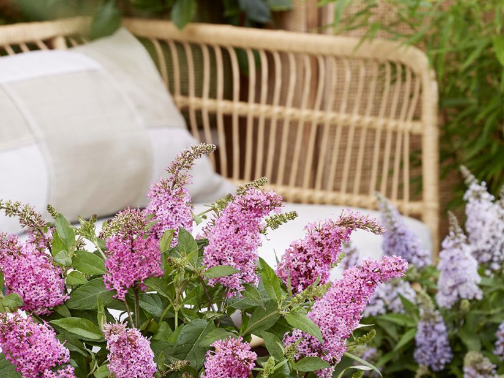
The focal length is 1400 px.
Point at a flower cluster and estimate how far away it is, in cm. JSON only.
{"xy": [343, 310], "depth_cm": 148.3}
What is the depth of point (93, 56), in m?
3.499
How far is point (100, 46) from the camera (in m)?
3.587
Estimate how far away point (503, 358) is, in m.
2.521
